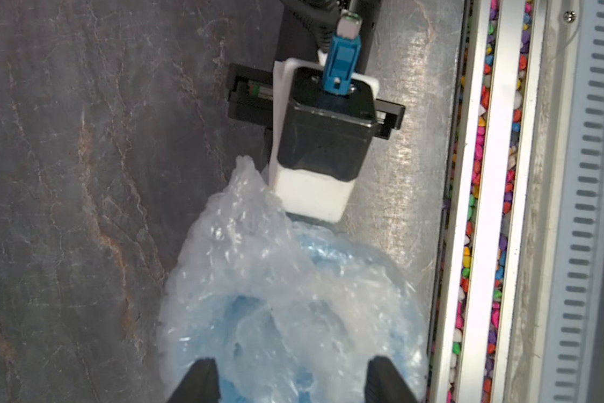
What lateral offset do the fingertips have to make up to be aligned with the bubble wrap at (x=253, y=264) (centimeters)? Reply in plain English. The horizontal offset in the image from the tool tip to the bubble wrap at (x=253, y=264) is 1.0cm to the left.
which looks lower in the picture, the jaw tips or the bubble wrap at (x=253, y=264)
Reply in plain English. The jaw tips are lower in the picture.
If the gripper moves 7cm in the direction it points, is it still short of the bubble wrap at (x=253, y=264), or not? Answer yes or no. No
